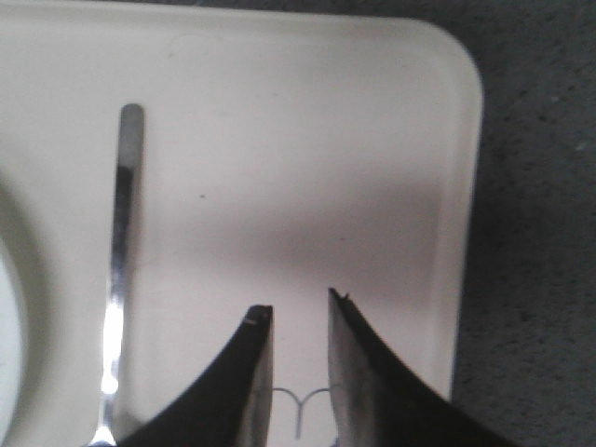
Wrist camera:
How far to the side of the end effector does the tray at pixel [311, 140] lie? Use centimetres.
0.3 to the right
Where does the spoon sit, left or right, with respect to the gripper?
left
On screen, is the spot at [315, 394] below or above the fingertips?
below
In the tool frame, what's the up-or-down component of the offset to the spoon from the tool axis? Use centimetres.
4.1 up
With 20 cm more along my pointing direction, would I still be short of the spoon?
no
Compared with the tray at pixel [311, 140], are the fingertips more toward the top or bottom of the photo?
bottom
